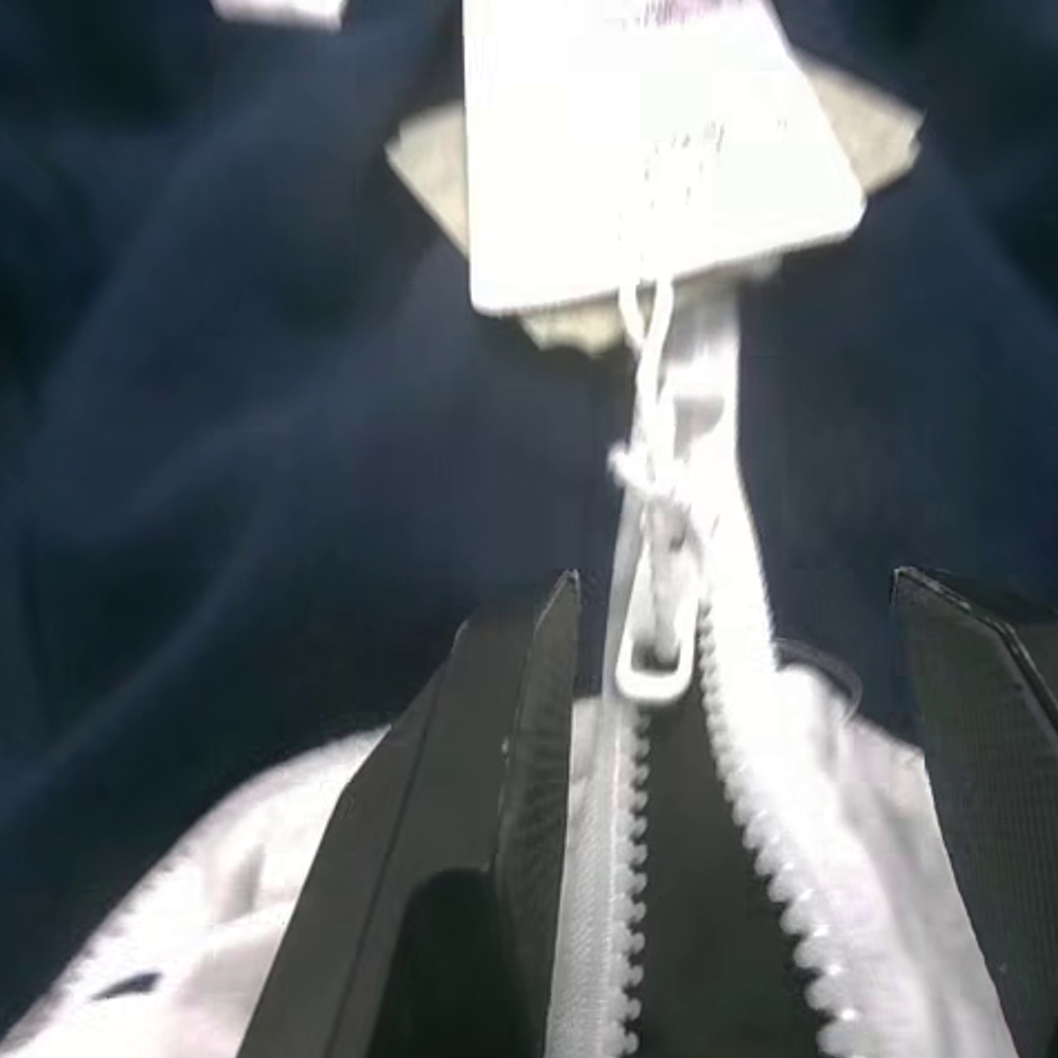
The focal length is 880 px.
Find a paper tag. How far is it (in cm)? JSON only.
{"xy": [652, 138], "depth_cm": 14.7}
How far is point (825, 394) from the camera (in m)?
0.13
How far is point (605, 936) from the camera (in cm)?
8.7
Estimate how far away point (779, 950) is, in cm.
8.8
